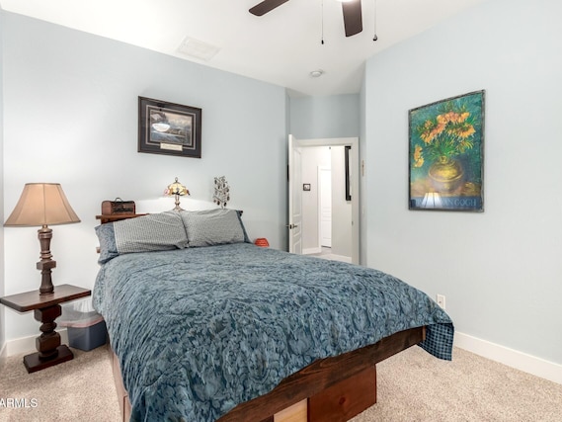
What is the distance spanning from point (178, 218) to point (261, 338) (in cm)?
197

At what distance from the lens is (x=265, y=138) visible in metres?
4.03

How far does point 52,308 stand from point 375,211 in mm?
3011

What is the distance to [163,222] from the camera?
274cm

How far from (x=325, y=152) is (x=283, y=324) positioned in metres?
6.49

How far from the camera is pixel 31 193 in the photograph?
2261 mm

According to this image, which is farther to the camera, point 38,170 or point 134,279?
point 38,170

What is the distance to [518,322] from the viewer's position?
226 centimetres

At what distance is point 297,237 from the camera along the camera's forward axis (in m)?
4.37

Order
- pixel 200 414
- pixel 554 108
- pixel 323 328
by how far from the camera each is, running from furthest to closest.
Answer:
1. pixel 554 108
2. pixel 323 328
3. pixel 200 414

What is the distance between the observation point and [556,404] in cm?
181

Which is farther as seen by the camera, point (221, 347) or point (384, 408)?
point (384, 408)

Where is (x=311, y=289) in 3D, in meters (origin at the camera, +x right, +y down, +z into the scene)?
(0.14, 0.36, 1.44)

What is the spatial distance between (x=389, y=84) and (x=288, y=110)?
1.68 metres

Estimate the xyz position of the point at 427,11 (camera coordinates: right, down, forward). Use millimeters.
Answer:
(1209, -1649, 2558)

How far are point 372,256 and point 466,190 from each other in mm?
1212

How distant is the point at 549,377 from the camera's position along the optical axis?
2.08 meters

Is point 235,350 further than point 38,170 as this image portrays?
No

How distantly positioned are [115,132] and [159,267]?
5.77ft

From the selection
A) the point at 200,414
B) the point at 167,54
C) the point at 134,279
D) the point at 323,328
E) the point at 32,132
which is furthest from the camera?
the point at 167,54

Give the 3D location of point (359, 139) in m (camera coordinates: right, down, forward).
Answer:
(1.09, -0.99, 4.32)

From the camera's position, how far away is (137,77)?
3104 millimetres

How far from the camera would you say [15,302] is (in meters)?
2.19
